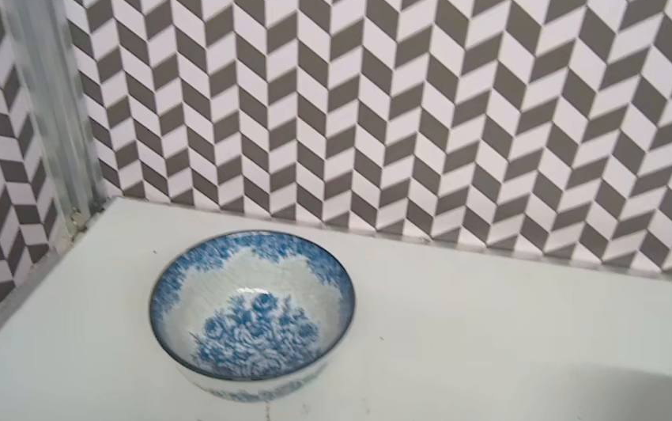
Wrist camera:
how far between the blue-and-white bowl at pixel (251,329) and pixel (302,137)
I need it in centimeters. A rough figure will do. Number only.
16
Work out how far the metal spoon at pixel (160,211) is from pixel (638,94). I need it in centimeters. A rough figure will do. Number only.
Not in the image
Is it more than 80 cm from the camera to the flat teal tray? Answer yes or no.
No flat teal tray in this image
